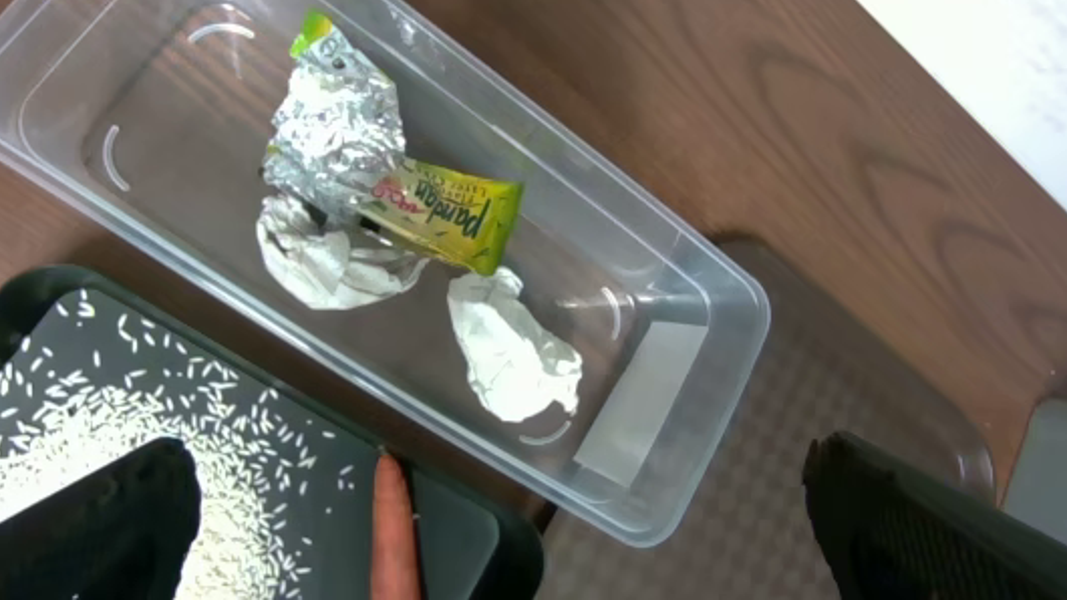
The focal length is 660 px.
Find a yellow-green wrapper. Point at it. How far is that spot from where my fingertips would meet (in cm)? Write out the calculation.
Where the fingertips would meet: pixel (491, 470), depth ~ 9.5 cm
Yellow-green wrapper: pixel (449, 210), depth ~ 32.2 cm
Forward = object depth - fingertip depth = 32.2 - 9.5 = 22.7 cm
Right of the fingertips ~ -2.2 cm
Down from the fingertips ~ -4.8 cm
Distance = sqrt(forward**2 + right**2 + down**2) = sqrt(22.7**2 + (-2.2)**2 + (-4.8)**2) = 23.3 cm
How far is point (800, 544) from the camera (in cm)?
41.9
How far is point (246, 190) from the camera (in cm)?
32.9
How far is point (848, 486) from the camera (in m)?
0.086
